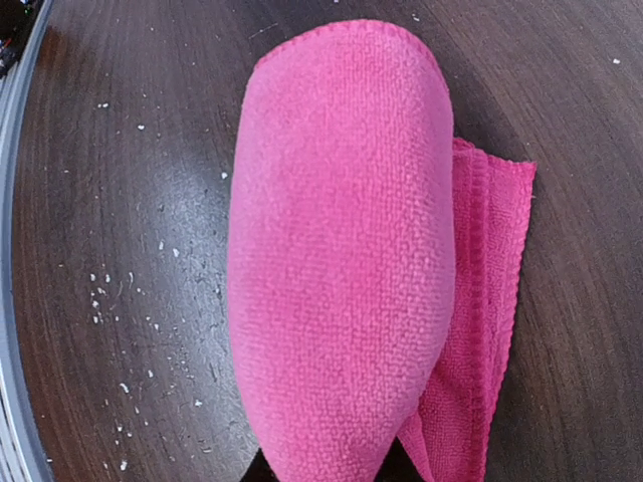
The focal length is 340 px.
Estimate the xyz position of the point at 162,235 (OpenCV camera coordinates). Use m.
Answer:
(-0.078, -0.002, 0.149)

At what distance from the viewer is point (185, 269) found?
0.14 meters

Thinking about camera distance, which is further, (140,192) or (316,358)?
(140,192)

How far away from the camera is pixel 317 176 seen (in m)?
0.06

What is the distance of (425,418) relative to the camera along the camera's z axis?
0.10m

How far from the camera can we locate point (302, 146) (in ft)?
0.21

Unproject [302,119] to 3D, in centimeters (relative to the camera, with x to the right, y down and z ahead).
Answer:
(-0.5, -2.4, 6.6)

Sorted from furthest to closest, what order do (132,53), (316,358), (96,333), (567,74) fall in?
(132,53)
(96,333)
(567,74)
(316,358)

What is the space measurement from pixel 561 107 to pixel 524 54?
0.108 ft

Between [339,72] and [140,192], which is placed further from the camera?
[140,192]

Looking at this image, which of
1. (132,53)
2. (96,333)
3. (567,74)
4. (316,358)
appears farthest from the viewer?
(132,53)

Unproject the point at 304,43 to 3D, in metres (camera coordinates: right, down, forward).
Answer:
(-0.005, -0.044, 0.068)

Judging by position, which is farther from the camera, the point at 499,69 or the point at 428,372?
the point at 499,69

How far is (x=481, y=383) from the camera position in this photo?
0.326 feet

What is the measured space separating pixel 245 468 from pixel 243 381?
3.56 inches

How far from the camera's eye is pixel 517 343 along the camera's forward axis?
108mm

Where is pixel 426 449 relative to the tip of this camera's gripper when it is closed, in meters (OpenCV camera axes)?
(0.031, 0.014, 0.001)

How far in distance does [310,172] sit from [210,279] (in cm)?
9.4

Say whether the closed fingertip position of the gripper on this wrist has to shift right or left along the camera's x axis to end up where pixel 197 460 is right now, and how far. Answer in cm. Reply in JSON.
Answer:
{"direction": "left", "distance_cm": 6.0}

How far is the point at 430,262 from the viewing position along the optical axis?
0.06 metres

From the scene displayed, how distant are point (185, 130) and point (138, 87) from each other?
6.3 cm

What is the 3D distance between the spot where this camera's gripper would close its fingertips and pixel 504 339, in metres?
0.07

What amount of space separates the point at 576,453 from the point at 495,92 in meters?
0.16

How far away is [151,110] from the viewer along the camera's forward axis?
169mm

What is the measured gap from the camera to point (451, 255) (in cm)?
6.7

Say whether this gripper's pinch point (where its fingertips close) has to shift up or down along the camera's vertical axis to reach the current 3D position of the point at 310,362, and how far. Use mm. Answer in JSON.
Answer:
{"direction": "up", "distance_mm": 33}

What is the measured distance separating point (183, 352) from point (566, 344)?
158 millimetres
